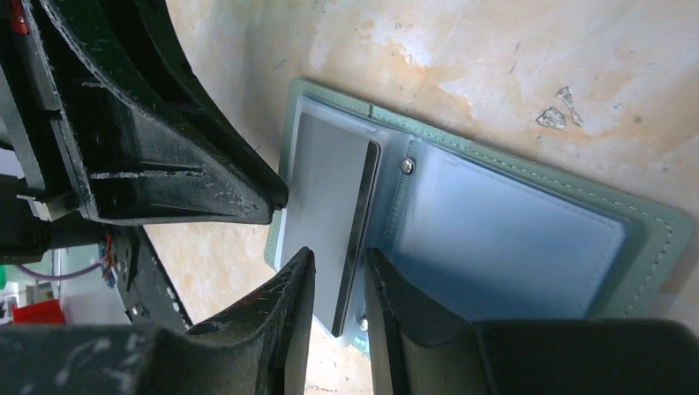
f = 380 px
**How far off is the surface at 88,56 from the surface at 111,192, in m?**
About 0.061 m.

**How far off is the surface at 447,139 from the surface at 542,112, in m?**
About 0.031 m.

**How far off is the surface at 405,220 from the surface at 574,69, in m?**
About 0.072 m.

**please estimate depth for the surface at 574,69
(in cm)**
About 10.4 cm.

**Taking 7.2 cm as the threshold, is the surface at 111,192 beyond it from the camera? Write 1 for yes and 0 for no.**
1

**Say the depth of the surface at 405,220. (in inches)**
About 5.6 in.

